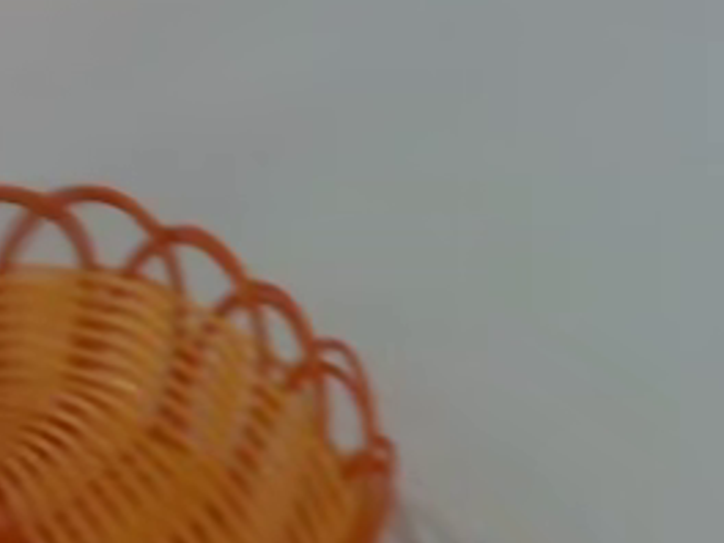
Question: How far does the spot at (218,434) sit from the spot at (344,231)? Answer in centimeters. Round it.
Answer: 12 cm.

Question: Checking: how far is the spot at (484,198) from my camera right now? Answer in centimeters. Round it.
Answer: 42 cm.

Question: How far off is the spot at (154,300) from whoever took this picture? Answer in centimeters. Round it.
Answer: 33 cm.

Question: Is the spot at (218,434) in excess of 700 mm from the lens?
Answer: No.

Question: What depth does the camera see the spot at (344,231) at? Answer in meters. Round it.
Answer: 0.41 m.

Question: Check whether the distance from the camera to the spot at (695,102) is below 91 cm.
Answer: Yes.

